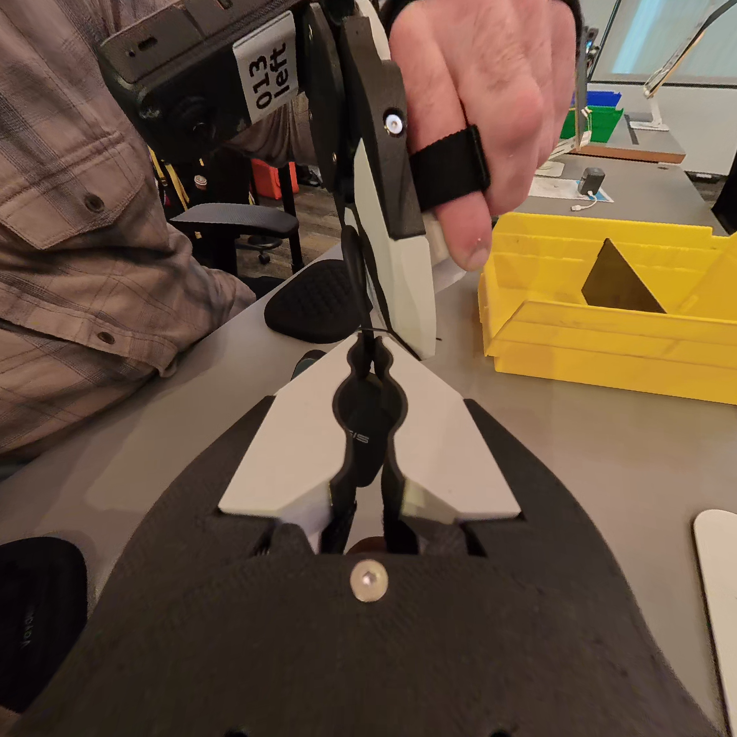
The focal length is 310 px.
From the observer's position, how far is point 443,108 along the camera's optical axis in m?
0.11

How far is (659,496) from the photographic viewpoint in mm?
249

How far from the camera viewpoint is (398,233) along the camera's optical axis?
11.8 centimetres

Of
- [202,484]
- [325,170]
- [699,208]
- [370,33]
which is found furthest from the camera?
[699,208]

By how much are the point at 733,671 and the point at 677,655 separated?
26 mm

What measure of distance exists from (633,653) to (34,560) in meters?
0.31

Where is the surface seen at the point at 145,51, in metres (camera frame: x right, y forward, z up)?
(-0.081, 0.112, 0.115)

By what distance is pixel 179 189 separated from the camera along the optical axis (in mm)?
979

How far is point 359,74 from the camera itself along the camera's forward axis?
0.10 meters

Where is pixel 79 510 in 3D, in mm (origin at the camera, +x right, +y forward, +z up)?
(-221, 236, -108)

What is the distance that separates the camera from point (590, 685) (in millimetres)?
40

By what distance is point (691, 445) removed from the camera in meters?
0.28

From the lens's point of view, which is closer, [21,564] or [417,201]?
[417,201]

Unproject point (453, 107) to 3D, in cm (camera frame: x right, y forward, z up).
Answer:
(3.1, 11.5, 9.7)

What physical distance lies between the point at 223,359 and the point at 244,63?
0.914 feet

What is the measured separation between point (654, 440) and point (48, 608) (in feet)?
1.54

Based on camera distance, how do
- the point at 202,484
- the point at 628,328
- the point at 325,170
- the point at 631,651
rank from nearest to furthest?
the point at 631,651 → the point at 202,484 → the point at 325,170 → the point at 628,328

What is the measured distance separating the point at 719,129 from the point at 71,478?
553.4cm

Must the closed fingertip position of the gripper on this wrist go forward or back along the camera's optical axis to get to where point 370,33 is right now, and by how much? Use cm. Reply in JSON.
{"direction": "back", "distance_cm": 4.7}

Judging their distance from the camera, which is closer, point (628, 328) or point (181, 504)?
point (181, 504)

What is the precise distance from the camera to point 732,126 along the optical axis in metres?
3.17

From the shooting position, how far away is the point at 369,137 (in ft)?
0.36

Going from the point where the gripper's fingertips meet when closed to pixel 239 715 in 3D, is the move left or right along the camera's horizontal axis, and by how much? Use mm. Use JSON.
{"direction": "left", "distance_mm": 16}

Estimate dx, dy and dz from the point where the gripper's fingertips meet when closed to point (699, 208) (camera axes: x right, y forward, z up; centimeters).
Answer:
(95.7, 74.1, 44.7)

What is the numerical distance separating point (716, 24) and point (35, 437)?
5509mm

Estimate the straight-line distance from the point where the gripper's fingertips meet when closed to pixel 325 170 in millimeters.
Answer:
97

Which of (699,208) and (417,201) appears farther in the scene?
(699,208)
